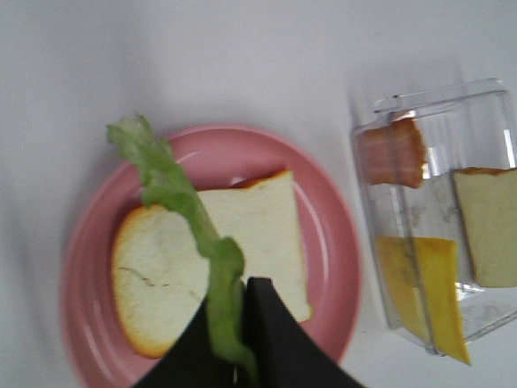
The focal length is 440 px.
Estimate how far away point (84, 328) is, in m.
0.258
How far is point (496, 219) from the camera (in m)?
0.377
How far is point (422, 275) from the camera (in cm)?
32.1
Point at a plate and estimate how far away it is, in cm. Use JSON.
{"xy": [218, 155], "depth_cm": 30.4}
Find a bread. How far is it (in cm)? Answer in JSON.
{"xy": [490, 192], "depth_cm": 37.7}
